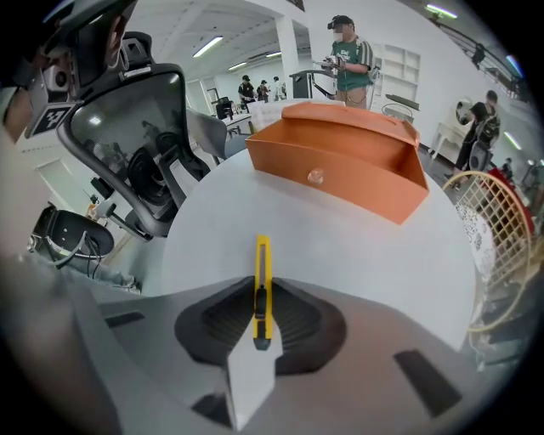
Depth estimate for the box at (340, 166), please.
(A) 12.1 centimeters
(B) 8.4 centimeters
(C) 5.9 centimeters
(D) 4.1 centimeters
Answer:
(A)
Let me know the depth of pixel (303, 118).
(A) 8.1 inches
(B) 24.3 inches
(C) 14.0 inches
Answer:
(A)
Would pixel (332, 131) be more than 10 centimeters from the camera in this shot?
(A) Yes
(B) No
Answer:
(A)
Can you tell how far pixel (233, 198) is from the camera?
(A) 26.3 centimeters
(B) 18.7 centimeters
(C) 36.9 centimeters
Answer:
(B)
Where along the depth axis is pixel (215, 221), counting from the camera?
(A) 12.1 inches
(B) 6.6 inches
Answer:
(B)
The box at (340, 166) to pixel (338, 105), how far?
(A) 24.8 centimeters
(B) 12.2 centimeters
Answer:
(A)
